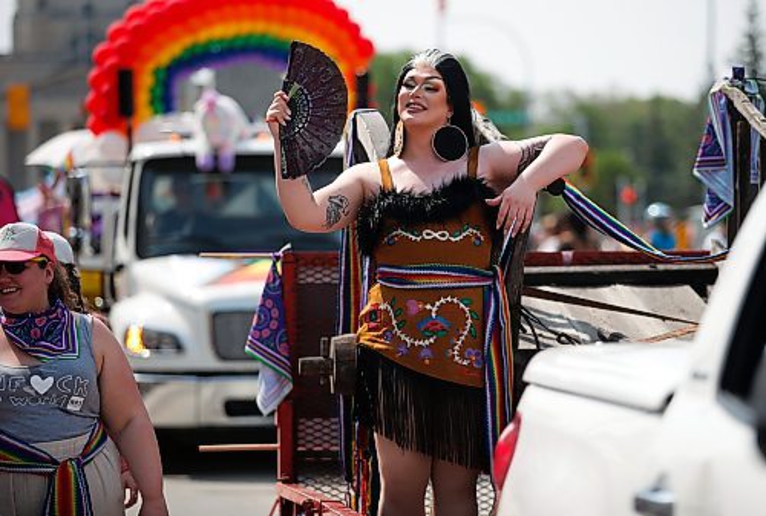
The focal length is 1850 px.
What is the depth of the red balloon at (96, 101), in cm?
1570.3
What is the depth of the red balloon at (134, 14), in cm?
1665.6
